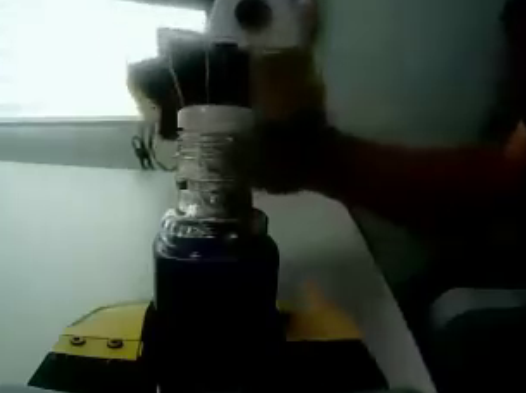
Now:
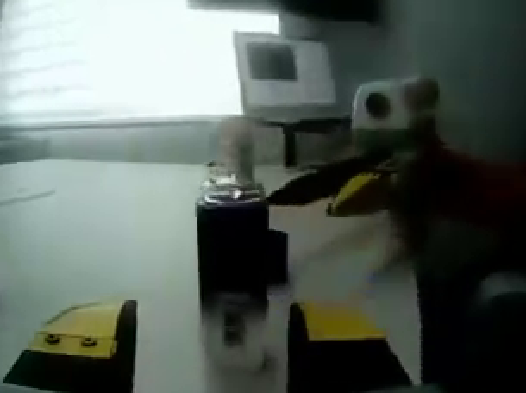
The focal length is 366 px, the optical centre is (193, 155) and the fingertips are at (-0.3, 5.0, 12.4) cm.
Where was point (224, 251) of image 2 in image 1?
[198, 326]
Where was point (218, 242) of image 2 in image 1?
[185, 309]
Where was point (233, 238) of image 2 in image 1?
[209, 306]
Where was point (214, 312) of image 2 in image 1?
out of view
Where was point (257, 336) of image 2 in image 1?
out of view
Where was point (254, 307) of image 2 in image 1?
out of view
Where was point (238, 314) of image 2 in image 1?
out of view
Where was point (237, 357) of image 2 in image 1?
out of view
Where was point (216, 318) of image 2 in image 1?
out of view
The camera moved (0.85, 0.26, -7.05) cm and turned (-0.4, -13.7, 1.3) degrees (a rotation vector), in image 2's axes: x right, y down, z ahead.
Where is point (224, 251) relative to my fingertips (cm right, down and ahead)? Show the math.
Match in image 1: (198, 326)
Lens distortion: too large to triangulate
Depth by eye ~ 14.7 cm
Right of the camera ~ 1.3 cm
Down from the camera ~ 4.0 cm
Offset = (right, down, depth) - fingertips = (1.3, 4.0, 14.7) - (-0.3, 5.0, 12.4) = (1.6, -1.0, 2.3) cm
Between the fingers? no
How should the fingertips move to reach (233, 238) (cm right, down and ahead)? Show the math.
Match in image 1: (209, 306)
Lens distortion: small
With the camera's turn undone = (209, 306) rotated by (0.4, 13.7, -1.3) degrees = (303, 308)
Shift in x = 303 - 233 = 70 px
Pixels from centre = 303 - 193 = 110 px
Depth = (focal length * move right - pixels from centre * move ahead) / shift = (366 * 0.85 - 110 * (-7.05)) / 70 = (311.1 - (-775.5)) / 70 = 1086.6 / 70 = 15.5 cm
Right of the camera = (x - centre x) * depth / focal length = (233 - 193) * 15.5 / 366 = 1.7 cm
Down from the camera = (y - centre y) * depth / focal length = (238 - 155) * 15.5 / 366 = 3.5 cm
Offset = (right, down, depth) - fingertips = (1.7, 3.5, 15.5) - (-0.3, 5.0, 12.4) = (2.0, -1.5, 3.1) cm
Between the fingers? no
